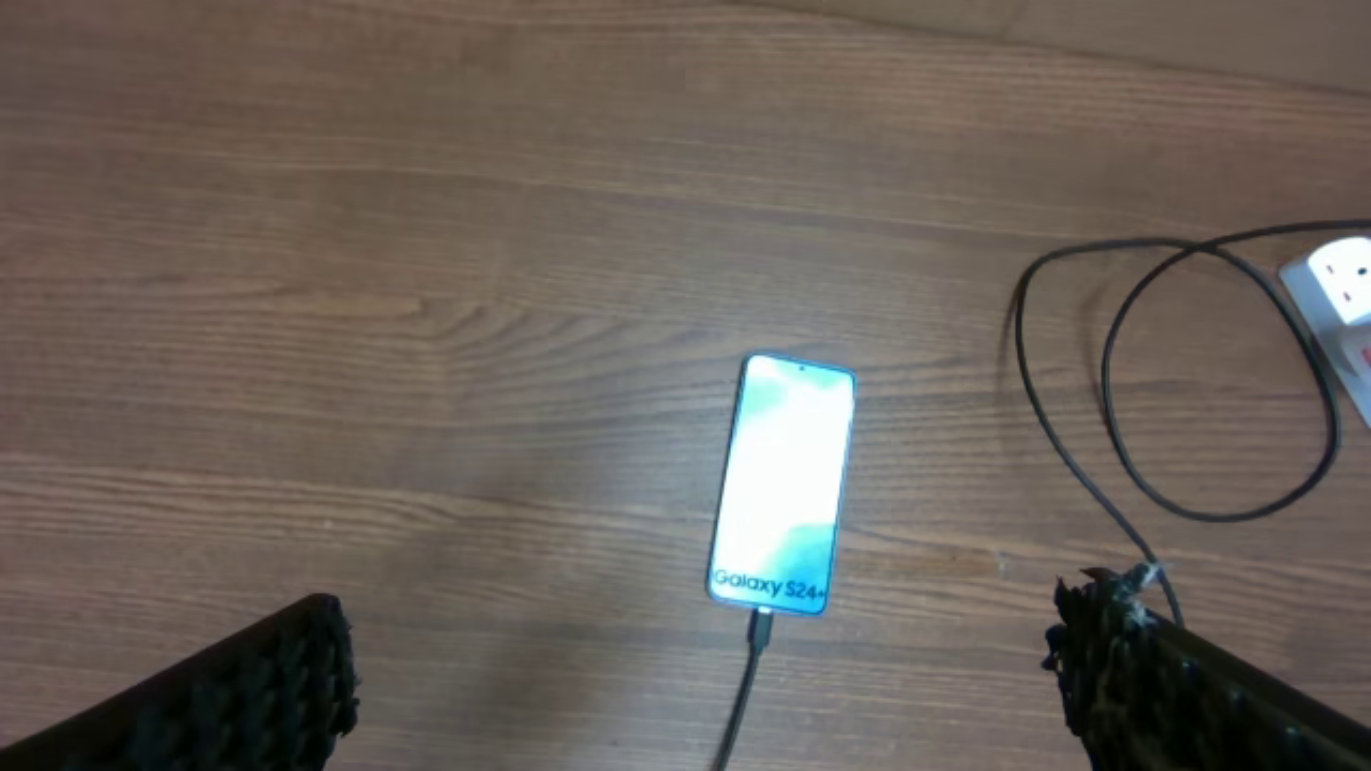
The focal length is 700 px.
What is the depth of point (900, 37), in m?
0.52
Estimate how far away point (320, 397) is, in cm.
43.0
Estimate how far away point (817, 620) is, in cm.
43.6
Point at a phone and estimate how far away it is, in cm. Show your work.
Position in the image: (774, 555)
Edge pixels: (764, 607), (806, 362)
Size in pixels = √((806 - 764)² + (607 - 362)²) = 249 px
Actual size ≈ 15.7 cm
Depth = focal length · actual size / size in pixels = 700 · 15.7 / 249 = 44.1 cm
